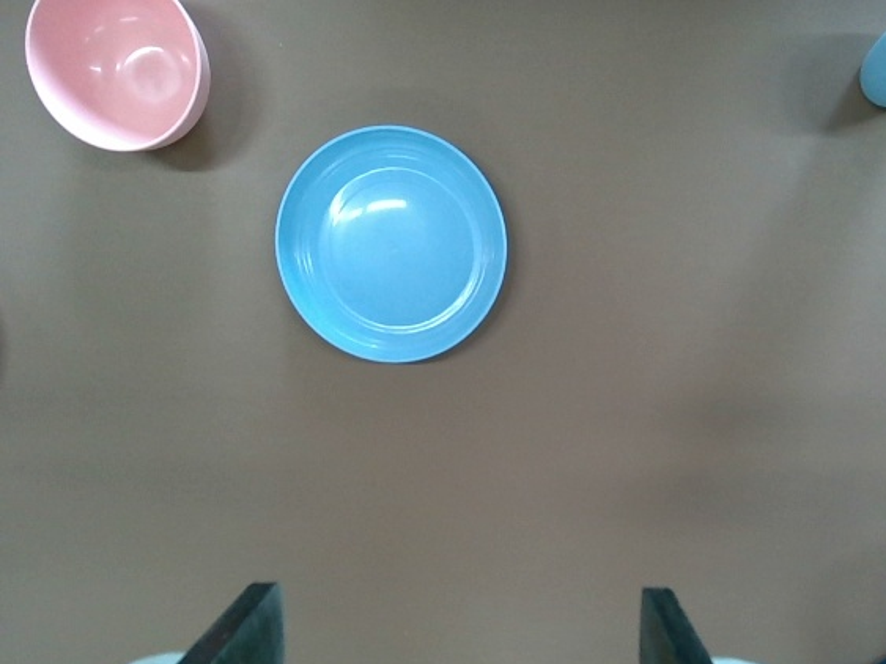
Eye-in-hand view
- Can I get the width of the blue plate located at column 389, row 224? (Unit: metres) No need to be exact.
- 0.20 m, roughly.
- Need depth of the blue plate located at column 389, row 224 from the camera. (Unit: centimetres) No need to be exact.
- It's about 53 cm away.
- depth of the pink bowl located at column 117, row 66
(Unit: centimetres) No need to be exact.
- Approximately 51 cm.
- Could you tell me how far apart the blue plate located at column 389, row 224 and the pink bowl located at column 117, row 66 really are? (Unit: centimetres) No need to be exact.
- About 26 cm.
